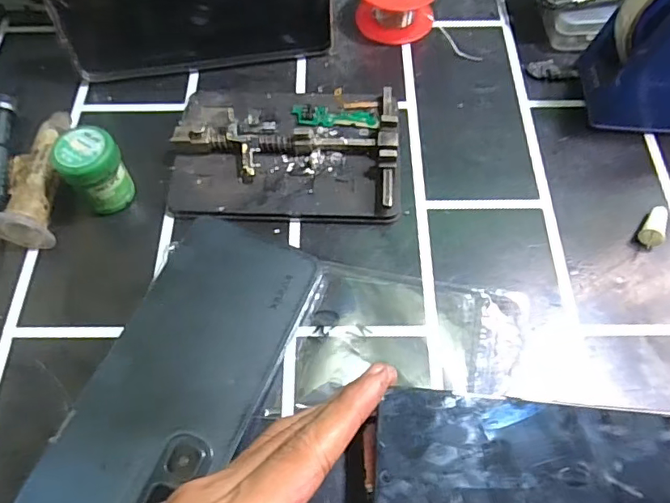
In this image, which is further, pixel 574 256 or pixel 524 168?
pixel 524 168

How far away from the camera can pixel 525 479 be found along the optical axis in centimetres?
20.2

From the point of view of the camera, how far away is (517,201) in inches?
11.51

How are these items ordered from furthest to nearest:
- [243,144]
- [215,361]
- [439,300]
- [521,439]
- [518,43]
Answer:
[518,43]
[243,144]
[439,300]
[215,361]
[521,439]

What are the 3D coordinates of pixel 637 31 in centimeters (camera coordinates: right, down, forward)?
(16.0, -11.6, 27.8)

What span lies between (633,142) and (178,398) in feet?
0.969

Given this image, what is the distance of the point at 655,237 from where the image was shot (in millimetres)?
271

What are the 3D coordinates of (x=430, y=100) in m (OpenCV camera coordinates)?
(0.060, -0.096, 0.330)

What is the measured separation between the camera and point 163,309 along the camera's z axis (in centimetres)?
24.9

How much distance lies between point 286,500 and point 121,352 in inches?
4.88

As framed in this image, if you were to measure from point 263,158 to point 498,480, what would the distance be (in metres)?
0.203

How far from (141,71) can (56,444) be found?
0.244 meters

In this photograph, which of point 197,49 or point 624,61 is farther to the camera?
point 197,49

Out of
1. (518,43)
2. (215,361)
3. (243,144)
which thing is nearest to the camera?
(215,361)

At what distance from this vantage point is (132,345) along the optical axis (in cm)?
23.9

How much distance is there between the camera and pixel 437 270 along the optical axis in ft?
0.885

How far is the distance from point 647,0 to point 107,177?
0.290 meters

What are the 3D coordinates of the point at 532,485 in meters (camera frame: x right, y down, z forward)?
(0.079, 0.094, 0.201)

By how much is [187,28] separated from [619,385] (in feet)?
1.214

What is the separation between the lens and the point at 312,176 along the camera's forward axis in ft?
0.961

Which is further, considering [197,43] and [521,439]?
[197,43]

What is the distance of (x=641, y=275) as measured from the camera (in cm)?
26.8

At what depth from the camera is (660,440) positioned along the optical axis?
0.699 feet
